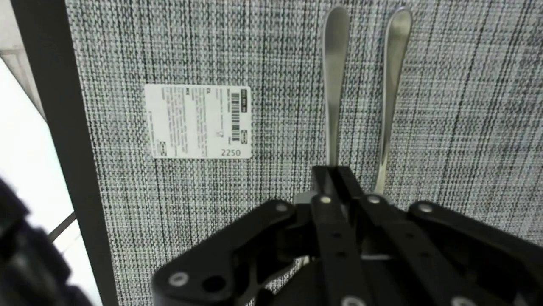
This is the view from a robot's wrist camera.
[INFO] the white label measured width: 62mm
[INFO] measured depth of the white label: 186mm
